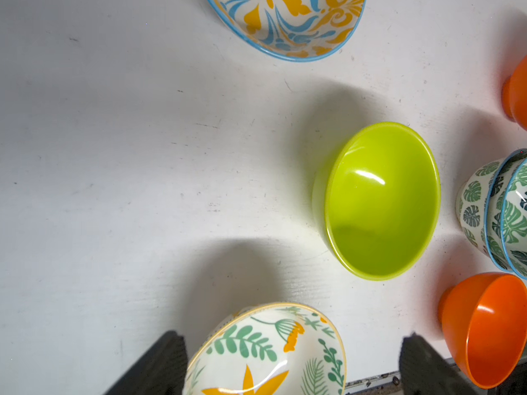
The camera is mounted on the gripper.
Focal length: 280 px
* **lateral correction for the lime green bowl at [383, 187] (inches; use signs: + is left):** -3
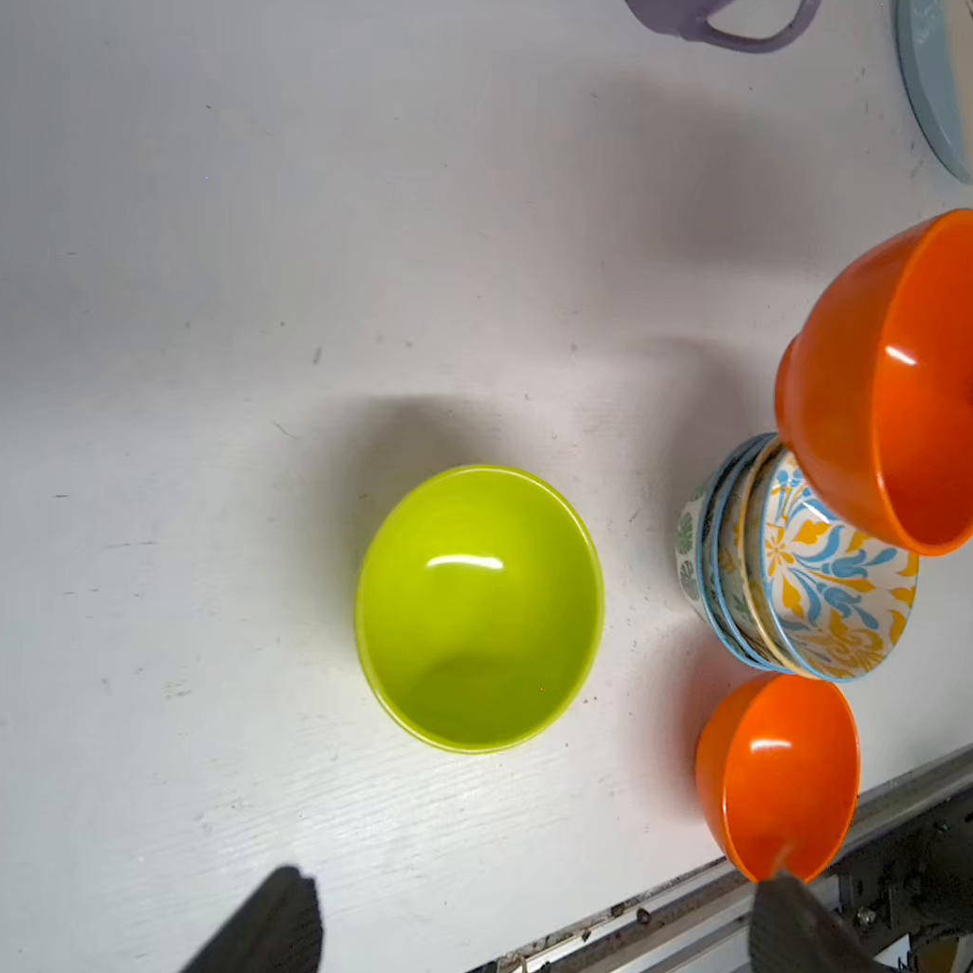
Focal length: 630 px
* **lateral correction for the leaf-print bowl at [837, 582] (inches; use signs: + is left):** -7
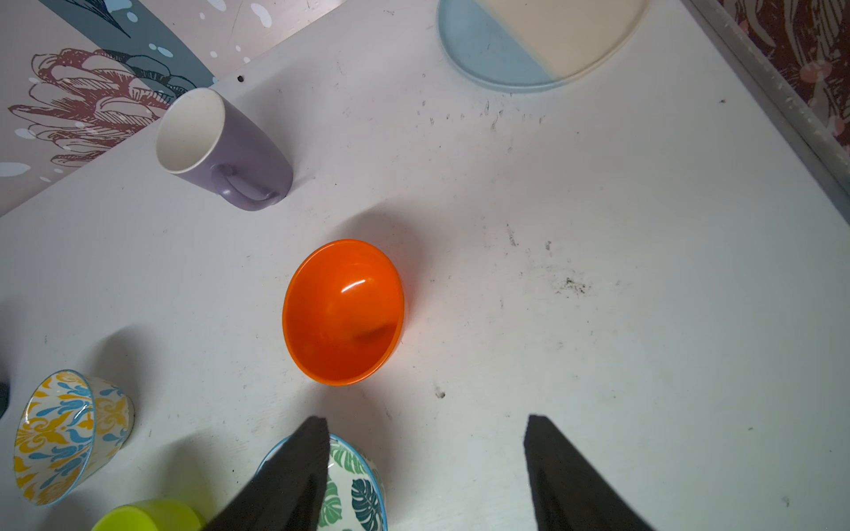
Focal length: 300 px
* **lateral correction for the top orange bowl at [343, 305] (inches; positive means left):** +3
